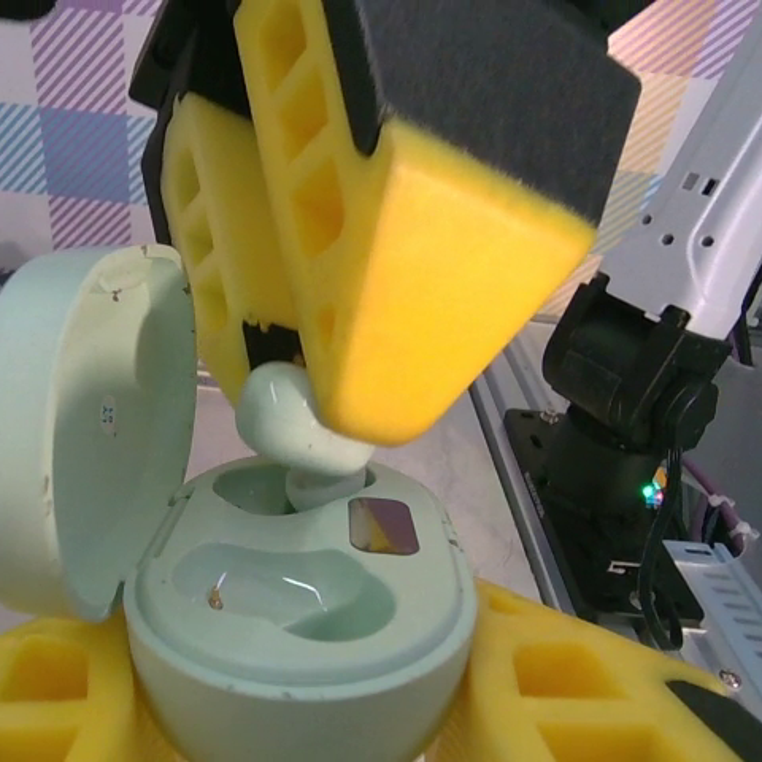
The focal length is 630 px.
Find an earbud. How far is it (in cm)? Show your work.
Location: (296, 432)
Edges: (247, 381), (347, 492)
Span in pixels = sqrt((347 - 247)^2 + (492 - 381)^2) = 149 px
Real span ≈ 2.1 cm
Distance from the camera = focal length * real span / span in pixels = 630 * 2.1 / 149 = 8.9 cm
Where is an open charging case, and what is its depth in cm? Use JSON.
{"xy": [277, 611], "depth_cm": 6.5}
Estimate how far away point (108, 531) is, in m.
0.07
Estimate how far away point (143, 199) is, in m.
0.66
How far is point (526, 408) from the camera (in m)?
0.53
